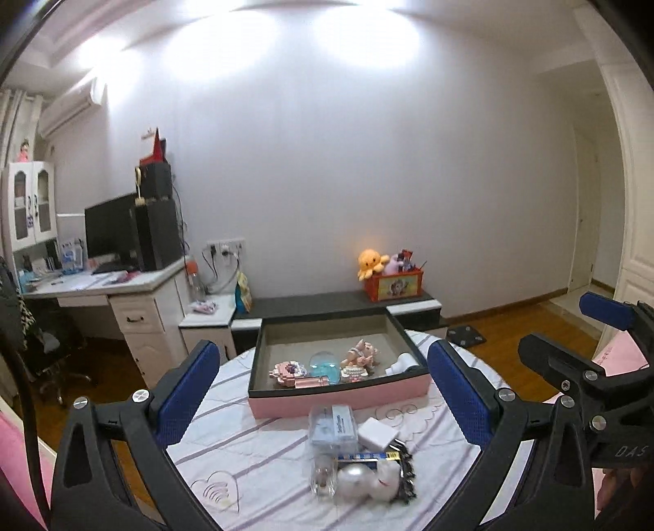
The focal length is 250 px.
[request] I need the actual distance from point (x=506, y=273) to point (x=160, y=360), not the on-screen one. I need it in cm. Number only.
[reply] 257.5
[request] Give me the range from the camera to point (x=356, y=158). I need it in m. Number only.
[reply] 1.405
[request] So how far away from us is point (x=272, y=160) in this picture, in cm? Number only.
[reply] 135.7
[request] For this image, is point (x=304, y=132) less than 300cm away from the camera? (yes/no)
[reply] Yes
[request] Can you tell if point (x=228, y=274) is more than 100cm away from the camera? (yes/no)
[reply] Yes
